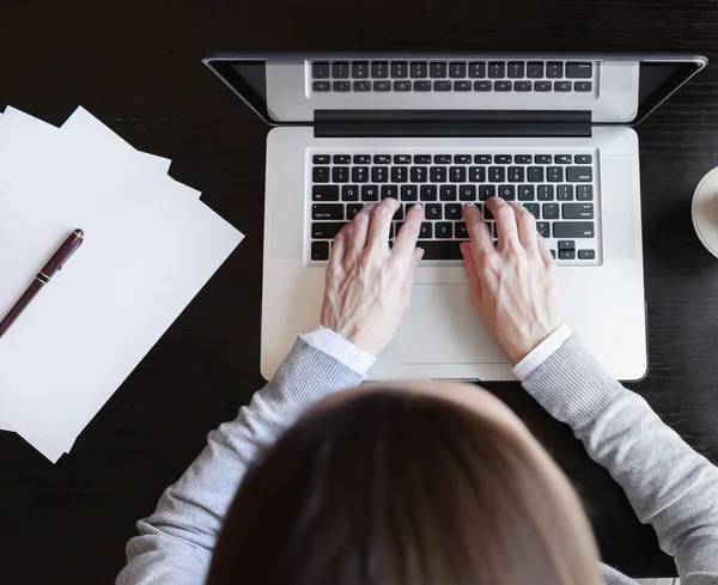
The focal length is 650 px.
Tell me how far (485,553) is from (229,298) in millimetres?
446

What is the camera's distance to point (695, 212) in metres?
0.70

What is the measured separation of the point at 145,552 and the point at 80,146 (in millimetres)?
452

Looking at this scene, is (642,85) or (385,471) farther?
(642,85)

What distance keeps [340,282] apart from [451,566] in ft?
1.27

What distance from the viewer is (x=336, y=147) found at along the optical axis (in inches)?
28.7

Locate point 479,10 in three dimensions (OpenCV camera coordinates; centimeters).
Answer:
(14, -32, 73)

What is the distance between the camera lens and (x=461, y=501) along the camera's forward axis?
0.37 m

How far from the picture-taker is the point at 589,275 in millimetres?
698

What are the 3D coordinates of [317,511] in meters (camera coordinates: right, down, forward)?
(-0.02, 0.13, 0.37)

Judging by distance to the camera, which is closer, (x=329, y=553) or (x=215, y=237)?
(x=329, y=553)

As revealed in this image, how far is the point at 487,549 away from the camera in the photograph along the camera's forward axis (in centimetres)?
36

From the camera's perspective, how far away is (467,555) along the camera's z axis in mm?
358

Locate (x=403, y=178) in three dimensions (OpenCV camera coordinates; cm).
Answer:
(5, -13, 72)

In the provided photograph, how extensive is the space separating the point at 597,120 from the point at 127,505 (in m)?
0.67

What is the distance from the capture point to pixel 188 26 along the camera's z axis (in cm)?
75

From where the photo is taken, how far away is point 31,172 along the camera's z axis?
742 mm

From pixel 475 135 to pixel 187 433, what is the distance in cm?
46

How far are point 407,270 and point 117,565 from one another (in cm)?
44

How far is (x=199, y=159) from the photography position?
748 millimetres

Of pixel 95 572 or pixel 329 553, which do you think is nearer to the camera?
pixel 329 553
